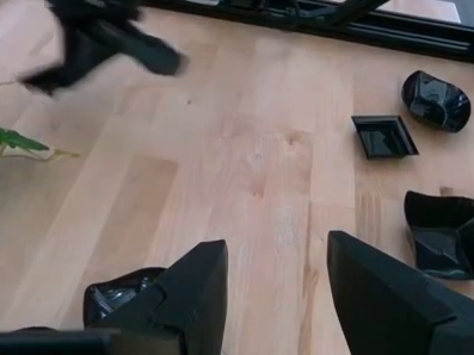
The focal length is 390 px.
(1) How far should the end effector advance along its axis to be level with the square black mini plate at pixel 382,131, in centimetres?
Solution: Close to 33.9 cm.
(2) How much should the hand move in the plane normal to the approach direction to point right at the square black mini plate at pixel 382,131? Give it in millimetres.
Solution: Go 154 mm to the right and 46 mm down.
